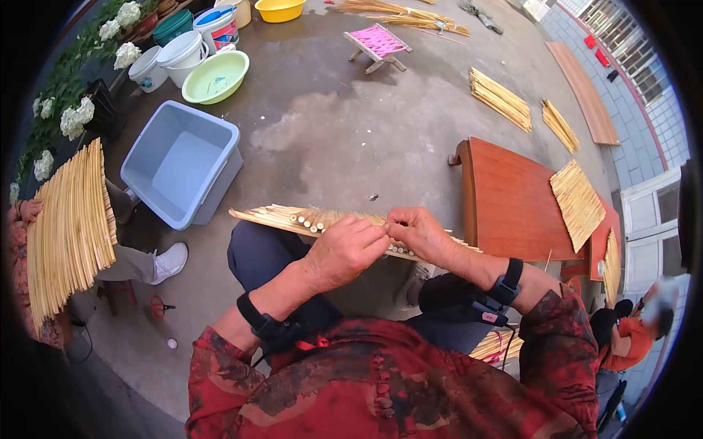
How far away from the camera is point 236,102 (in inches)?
33.46

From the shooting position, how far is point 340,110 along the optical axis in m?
0.896

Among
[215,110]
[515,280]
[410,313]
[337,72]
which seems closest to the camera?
[515,280]

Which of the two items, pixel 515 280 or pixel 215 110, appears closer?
pixel 515 280

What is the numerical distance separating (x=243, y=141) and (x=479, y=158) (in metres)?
0.925

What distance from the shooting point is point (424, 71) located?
3.282ft

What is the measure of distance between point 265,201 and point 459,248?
27.97 inches

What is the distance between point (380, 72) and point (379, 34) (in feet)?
0.724

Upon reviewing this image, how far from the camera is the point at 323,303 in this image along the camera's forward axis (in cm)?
47.0

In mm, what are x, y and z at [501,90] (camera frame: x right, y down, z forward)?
(943, -803, 1022)

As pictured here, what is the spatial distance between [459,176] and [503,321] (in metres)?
0.791

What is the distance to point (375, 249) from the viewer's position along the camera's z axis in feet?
0.939

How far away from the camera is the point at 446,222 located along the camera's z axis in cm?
84.6

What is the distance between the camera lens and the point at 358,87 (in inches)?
36.49

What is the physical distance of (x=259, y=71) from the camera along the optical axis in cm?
89.7

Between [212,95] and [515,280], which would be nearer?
[515,280]

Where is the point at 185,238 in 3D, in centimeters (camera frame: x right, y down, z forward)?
(-66.0, 8.5, 71.5)

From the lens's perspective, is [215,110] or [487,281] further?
[215,110]

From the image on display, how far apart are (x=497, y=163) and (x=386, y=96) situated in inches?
22.73

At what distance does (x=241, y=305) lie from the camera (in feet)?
0.860

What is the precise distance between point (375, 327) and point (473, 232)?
19.45 inches

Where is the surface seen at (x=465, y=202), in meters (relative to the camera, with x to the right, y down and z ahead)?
(0.411, -0.053, 0.741)

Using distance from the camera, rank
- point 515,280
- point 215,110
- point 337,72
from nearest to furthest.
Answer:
point 515,280 < point 215,110 < point 337,72
